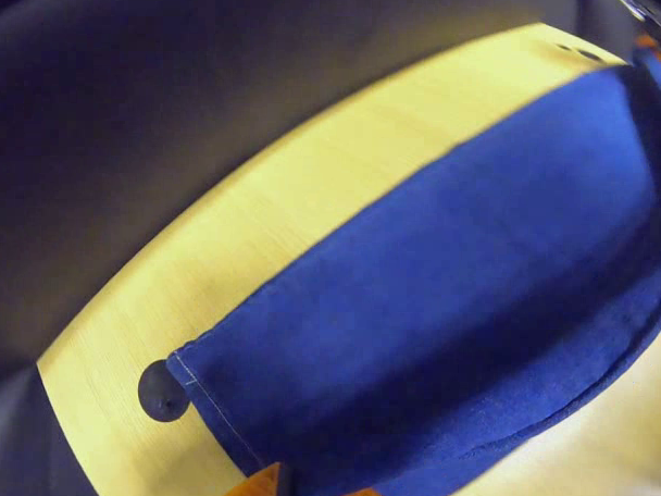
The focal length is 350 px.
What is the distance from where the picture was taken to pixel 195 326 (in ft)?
0.749

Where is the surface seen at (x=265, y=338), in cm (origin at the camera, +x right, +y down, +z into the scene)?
(-4.2, 6.6, 21.4)

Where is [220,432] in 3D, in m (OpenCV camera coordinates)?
(-0.072, 0.136, 0.190)

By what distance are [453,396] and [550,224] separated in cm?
15.0

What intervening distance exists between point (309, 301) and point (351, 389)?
0.069 meters

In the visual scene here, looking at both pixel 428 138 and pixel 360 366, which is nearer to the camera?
pixel 360 366

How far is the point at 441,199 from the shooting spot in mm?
235

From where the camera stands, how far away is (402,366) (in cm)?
18.9

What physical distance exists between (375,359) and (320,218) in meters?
0.118

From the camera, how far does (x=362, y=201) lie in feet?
0.823

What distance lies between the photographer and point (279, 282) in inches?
9.04

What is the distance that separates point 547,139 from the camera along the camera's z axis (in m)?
0.245

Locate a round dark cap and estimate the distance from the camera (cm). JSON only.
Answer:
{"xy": [162, 392], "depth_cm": 20.9}

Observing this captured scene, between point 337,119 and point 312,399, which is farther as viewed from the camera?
point 337,119

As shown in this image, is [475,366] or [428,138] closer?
[475,366]

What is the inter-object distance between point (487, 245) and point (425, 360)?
0.094 metres

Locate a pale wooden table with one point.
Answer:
(215, 272)

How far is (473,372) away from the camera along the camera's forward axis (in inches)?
6.96

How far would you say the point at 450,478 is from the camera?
0.155 m
